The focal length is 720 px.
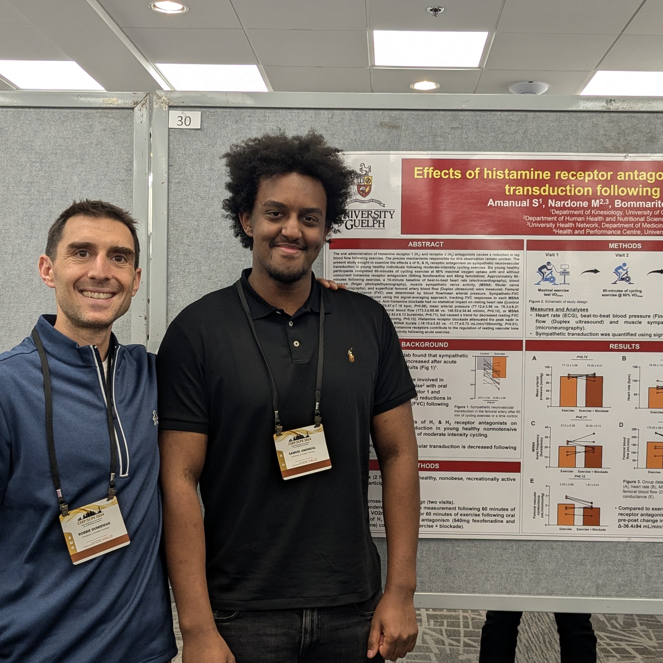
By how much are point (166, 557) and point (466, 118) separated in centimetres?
106

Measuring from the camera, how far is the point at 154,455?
120 cm

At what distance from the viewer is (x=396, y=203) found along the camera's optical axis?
5.03ft

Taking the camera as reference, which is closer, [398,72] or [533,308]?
[533,308]

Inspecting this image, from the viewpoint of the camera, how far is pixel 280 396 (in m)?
1.24

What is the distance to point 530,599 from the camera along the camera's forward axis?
149 cm

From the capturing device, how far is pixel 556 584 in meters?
1.50

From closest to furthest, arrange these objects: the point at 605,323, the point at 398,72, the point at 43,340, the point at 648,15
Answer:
the point at 43,340 → the point at 605,323 → the point at 648,15 → the point at 398,72

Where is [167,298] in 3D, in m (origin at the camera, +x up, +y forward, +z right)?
(0.07, 1.54, -0.35)

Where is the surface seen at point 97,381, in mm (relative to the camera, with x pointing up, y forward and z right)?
(-83, 1179, -379)

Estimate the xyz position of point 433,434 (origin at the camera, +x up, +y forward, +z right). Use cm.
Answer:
(-22, 152, 22)

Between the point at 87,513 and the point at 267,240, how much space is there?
0.54 m

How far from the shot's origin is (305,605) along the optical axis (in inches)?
47.6

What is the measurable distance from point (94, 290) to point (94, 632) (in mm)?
535

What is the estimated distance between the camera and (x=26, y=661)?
1067 millimetres

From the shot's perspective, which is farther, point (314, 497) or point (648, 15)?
point (648, 15)

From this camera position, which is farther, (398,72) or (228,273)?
(398,72)

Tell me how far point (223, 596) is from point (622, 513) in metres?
0.85

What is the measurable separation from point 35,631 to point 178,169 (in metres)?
0.93

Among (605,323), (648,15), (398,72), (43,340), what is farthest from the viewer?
(398,72)

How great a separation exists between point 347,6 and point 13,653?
14.6ft

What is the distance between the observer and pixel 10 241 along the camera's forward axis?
1.57 meters

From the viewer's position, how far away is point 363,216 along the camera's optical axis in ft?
5.04
